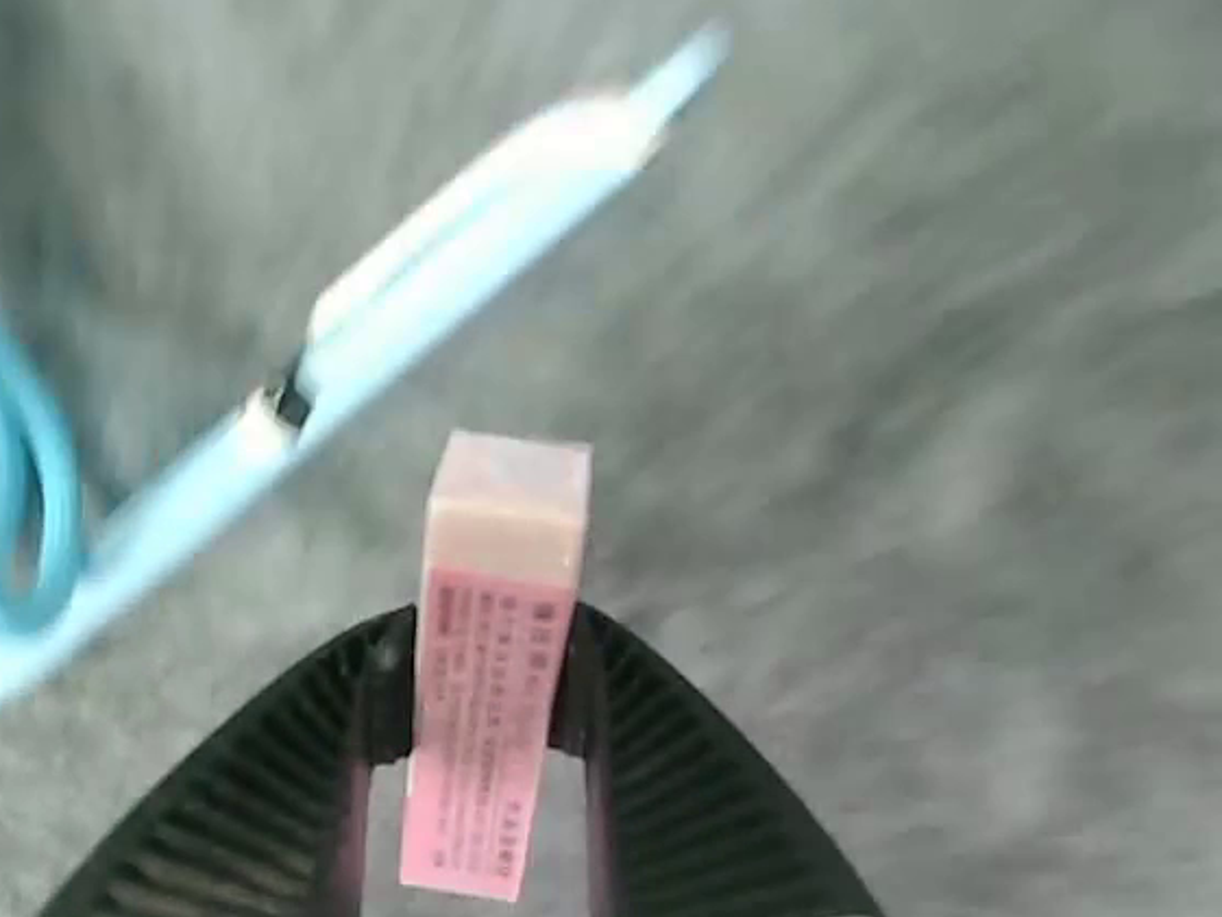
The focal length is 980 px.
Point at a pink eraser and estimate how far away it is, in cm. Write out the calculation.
Position in the image: (493, 658)
Endpoints: (416, 658), (558, 674)
Apparent size = √((558 − 416)² + (674 − 658)²) = 143 px
Actual size ≈ 1.7 cm
Depth = focal length × actual size ÷ apparent size = 980 × 1.7 ÷ 143 = 11.7 cm
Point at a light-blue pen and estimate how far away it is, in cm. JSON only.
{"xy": [375, 377], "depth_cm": 13.9}
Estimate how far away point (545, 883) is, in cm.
17.9
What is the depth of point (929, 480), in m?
0.151
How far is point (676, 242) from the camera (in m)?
0.138
